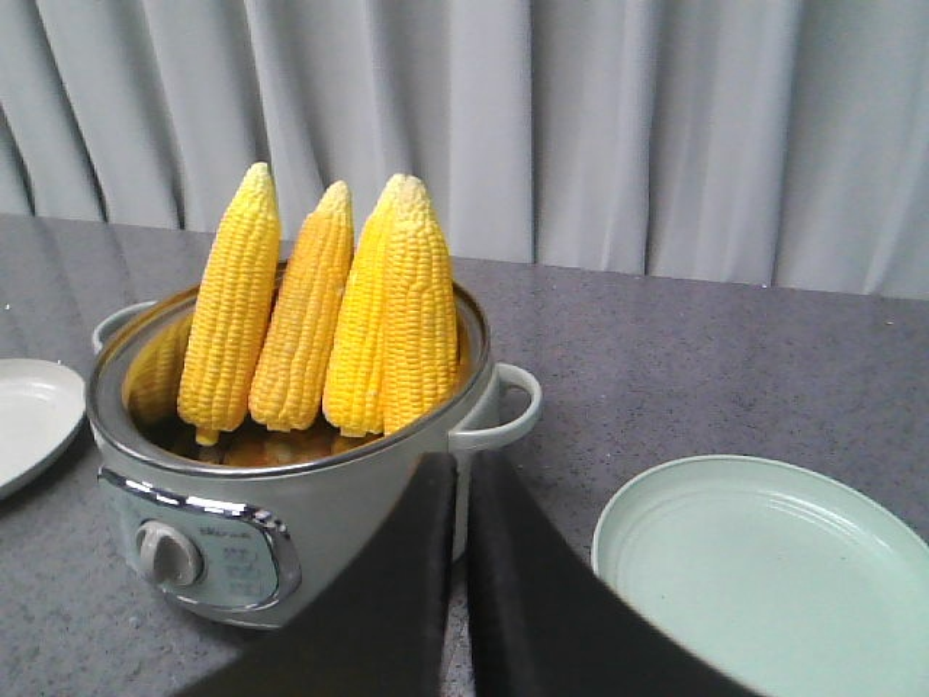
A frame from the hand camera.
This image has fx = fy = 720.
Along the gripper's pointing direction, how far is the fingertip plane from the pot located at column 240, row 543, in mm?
about 186 mm
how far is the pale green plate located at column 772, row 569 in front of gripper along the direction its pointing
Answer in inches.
about 9.8 in
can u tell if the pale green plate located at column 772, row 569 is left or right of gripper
right
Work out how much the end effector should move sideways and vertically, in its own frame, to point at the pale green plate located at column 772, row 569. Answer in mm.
right by 187 mm, then down by 220 mm
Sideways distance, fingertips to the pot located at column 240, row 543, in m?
left by 0.105 m
